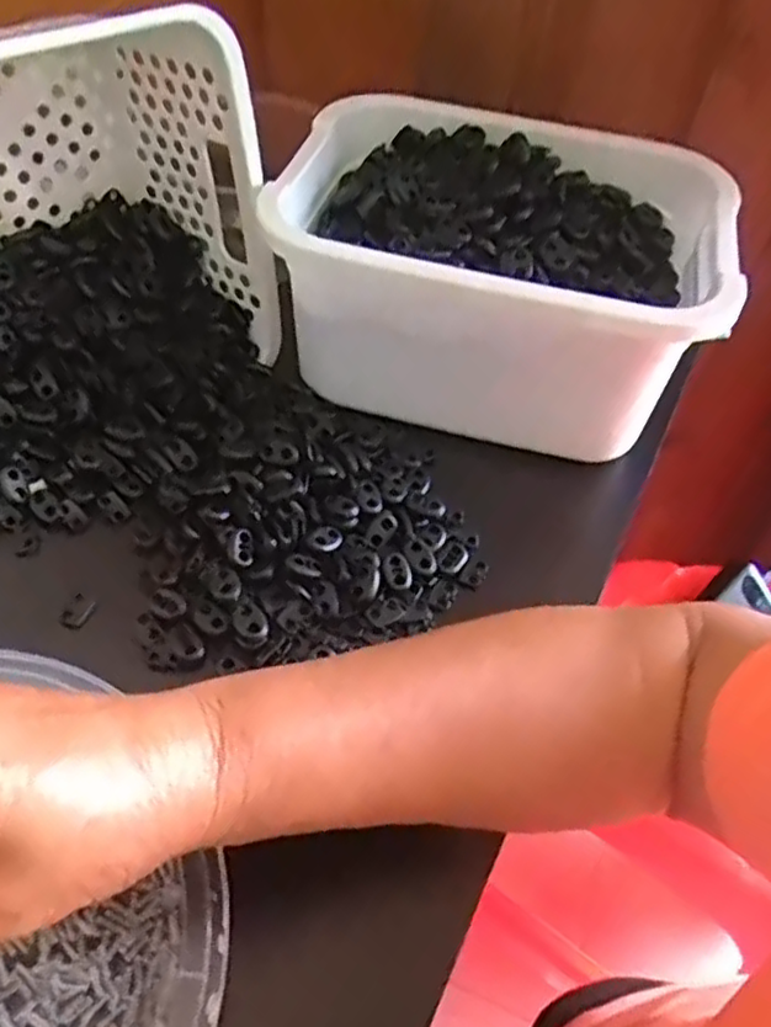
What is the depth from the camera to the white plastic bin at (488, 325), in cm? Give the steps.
Opposite edges: (257, 207), (746, 301)
Actual size parallel to the image plane ≈ 29.8 cm
Size in the image = √((746 − 257)² + (301 − 207)²) = 498 px
Focal length ≈ 810 px
Distance from the camera = focal length × actual size ÷ size in the image = 810 × 29.8 ÷ 498 = 48.5 cm
